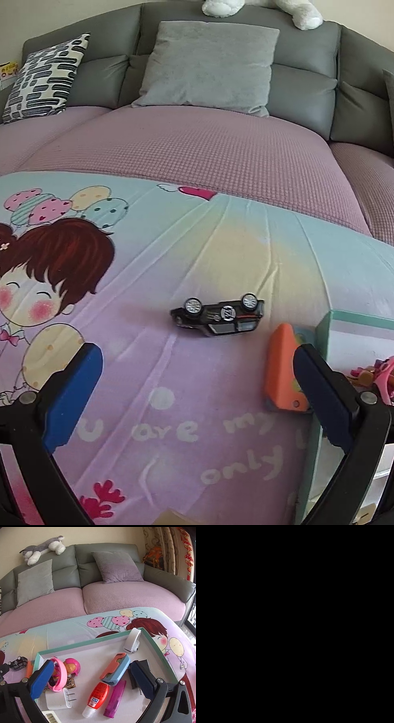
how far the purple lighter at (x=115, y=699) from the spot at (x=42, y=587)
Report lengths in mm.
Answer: Around 852 millimetres.
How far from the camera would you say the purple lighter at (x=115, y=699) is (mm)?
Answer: Around 125 millimetres.
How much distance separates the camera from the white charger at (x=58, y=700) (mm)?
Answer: Around 111 millimetres.
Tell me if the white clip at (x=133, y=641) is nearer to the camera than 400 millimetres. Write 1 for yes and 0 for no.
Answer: 1
